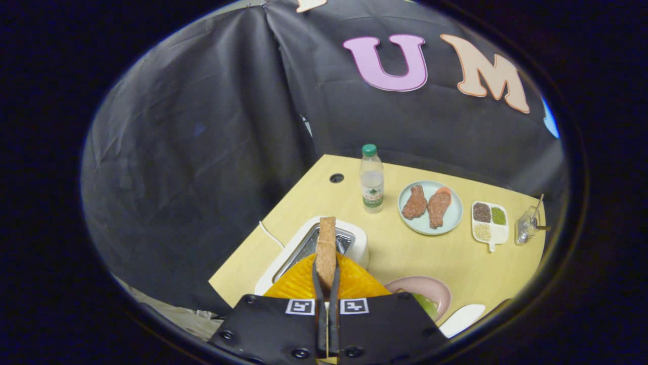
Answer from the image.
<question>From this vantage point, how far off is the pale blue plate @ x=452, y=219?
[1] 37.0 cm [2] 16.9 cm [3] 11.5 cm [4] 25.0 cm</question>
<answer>1</answer>
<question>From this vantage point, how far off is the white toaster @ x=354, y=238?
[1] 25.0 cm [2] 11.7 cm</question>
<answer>1</answer>
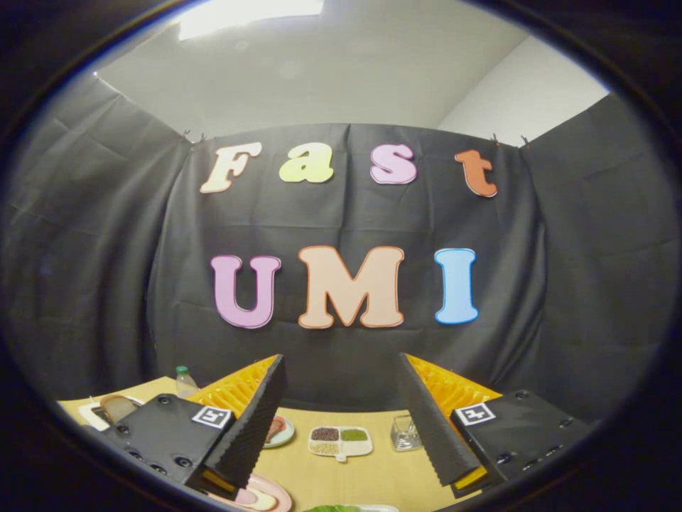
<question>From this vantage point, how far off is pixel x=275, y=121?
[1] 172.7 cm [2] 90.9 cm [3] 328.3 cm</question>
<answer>1</answer>
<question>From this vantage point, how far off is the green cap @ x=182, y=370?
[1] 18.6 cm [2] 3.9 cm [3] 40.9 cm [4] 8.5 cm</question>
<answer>3</answer>
